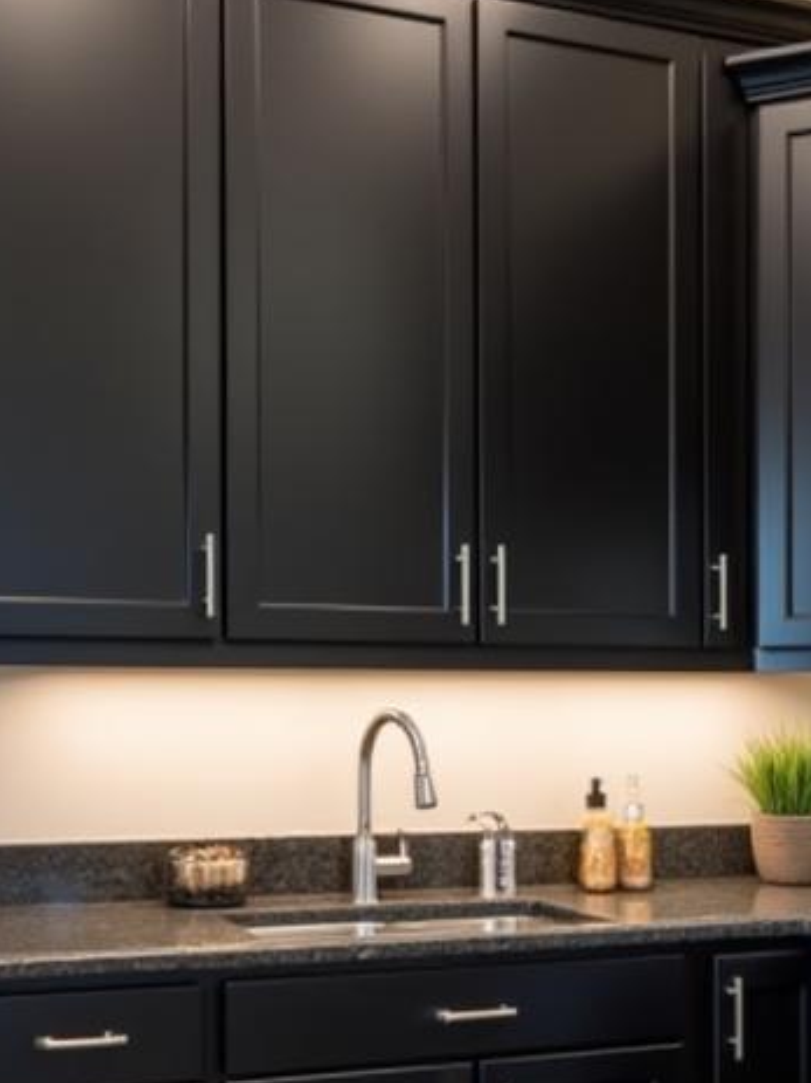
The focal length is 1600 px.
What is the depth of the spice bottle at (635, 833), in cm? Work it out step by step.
Edge pixels: (633, 774), (637, 892)
Real size ≈ 24.6 cm
Apparent size = √((637 - 633)² + (892 - 774)²) = 118 px
Distance = focal length · real size / apparent size = 1600 · 24.6 / 118 = 333.6 cm
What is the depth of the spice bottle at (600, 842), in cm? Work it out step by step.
Edge pixels: (597, 777), (597, 895)
Real size ≈ 24.7 cm
Apparent size = 895 - 777 = 118 px
Distance = focal length · real size / apparent size = 1600 · 24.7 / 118 = 334.9 cm
